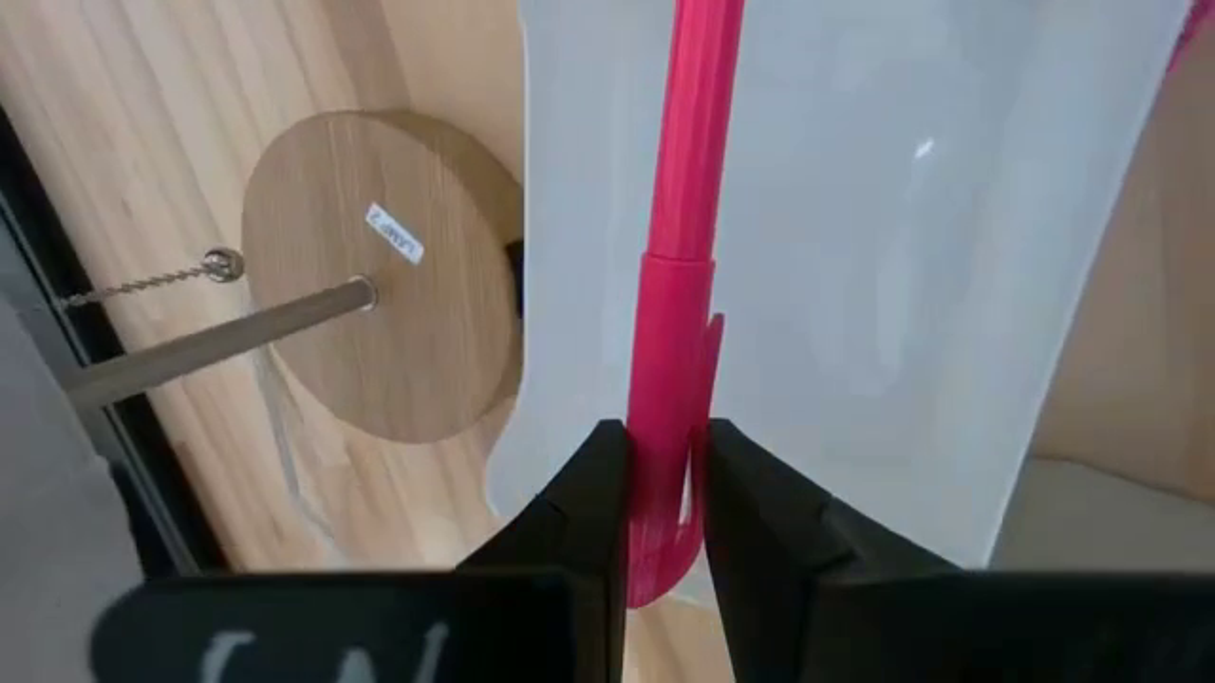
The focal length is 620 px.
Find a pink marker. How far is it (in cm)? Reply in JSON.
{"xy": [682, 285], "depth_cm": 9.2}
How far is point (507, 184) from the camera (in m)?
0.242
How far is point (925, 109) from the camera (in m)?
0.186
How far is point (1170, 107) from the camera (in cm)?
16.6
